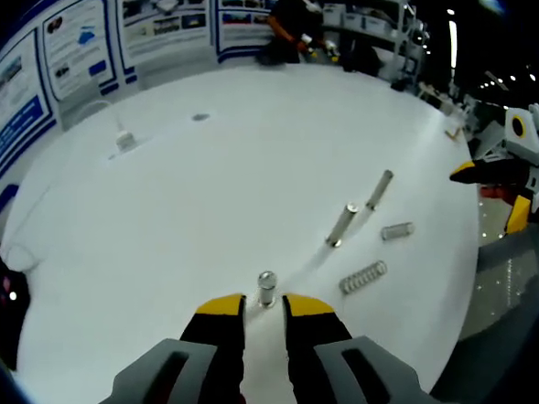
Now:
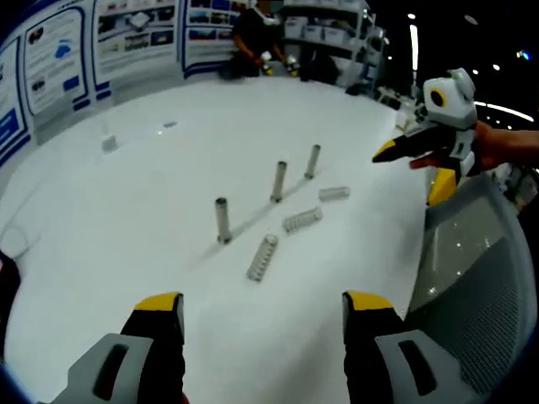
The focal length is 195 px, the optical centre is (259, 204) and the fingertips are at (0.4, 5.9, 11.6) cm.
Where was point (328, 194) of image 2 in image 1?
[390, 230]
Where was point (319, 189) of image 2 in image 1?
[382, 226]
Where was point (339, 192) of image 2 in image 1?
[402, 229]
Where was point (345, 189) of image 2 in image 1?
[408, 225]
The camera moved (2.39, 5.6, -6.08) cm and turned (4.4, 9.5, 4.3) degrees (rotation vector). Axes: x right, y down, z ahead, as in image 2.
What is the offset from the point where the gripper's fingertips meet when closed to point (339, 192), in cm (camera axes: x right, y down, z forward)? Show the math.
Same point in image 1: (402, 229)
Lens distortion: too large to triangulate
Depth ≈ 27.9 cm
Right of the camera ≈ 12.2 cm
Down from the camera ≈ -1.9 cm
From the fingertips = (right, down, depth) - fingertips = (12.2, -1.9, 27.9) - (0.4, 5.9, 11.6) = (11.8, -7.8, 16.3) cm
Between the fingers? no
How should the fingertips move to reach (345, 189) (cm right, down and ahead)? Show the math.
Same point in image 1: (408, 225)
Lens distortion: too large to triangulate
Depth ≈ 28.1 cm
Right of the camera ≈ 13.3 cm
Down from the camera ≈ -2.3 cm
From the fingertips = (right, down, depth) - fingertips = (13.3, -2.3, 28.1) - (0.4, 5.9, 11.6) = (12.9, -8.2, 16.5) cm
Between the fingers? no
